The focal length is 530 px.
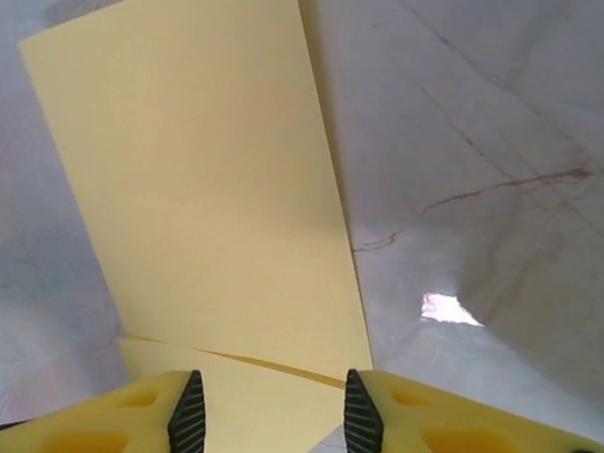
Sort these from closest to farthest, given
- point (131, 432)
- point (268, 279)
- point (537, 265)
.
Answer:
point (131, 432), point (537, 265), point (268, 279)

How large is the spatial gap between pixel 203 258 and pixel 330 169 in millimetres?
56

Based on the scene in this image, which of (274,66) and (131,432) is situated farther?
(274,66)

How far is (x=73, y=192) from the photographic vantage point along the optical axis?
7.33 inches

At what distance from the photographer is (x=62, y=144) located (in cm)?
17.8

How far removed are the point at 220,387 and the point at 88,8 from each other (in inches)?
4.69

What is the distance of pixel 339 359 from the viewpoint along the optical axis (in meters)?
0.128

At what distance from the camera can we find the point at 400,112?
9.5cm

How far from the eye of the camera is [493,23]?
8.0 centimetres

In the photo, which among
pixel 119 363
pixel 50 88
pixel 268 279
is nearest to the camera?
pixel 268 279

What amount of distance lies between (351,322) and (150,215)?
7.2 cm

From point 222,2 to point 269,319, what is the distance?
78 millimetres

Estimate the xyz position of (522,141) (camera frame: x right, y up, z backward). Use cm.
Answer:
(3.4, 1.3, -8.4)

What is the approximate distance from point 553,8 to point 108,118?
12.3 cm

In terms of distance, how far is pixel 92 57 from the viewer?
0.148 m

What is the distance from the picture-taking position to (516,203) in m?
0.088

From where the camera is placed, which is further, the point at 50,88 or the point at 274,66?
the point at 50,88

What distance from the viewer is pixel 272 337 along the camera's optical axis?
0.463ft

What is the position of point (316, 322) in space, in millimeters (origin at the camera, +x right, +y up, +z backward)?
(3, -23, -128)

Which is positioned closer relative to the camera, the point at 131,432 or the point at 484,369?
the point at 131,432

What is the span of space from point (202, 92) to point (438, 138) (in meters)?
0.060

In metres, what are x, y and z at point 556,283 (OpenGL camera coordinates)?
(0.041, -0.009, -0.089)

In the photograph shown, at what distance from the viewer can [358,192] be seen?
0.107 metres
